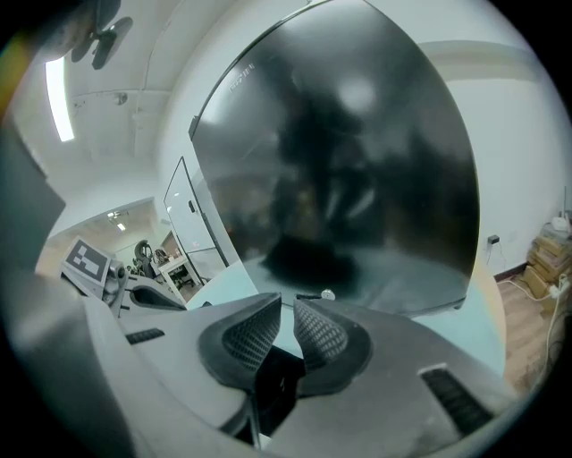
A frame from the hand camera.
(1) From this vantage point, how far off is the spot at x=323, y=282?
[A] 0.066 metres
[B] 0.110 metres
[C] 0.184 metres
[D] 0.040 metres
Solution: C
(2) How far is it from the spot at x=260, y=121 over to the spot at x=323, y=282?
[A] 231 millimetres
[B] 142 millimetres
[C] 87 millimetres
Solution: A
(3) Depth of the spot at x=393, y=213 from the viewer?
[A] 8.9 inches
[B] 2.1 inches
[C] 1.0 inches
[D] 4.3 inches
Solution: D
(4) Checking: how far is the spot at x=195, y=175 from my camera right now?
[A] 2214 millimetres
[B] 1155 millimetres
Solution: B
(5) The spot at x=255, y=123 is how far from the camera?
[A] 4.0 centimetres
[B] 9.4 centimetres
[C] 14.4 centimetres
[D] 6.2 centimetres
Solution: C
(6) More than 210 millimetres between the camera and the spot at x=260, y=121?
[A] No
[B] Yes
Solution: A
